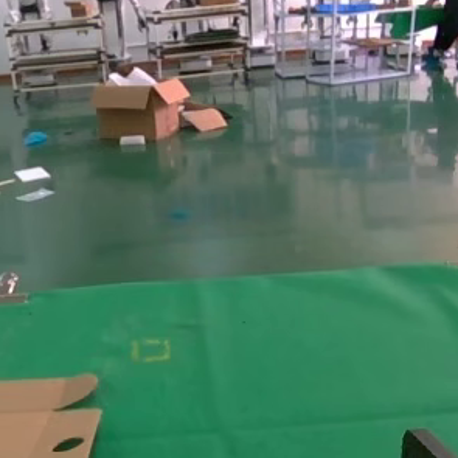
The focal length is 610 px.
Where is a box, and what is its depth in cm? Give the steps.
Position in the image: (131, 109)
Edge pixels: (99, 113), (178, 109)
Size in pixels = √((178 - 99)² + (113 - 109)²) = 79 px
Physical size ≈ 60.8 cm
Distance = focal length × physical size / size in pixels = 610 × 60.8 / 79 = 469.5 cm
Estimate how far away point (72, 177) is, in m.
4.073
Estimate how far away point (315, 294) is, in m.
0.708
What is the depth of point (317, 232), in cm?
299.9
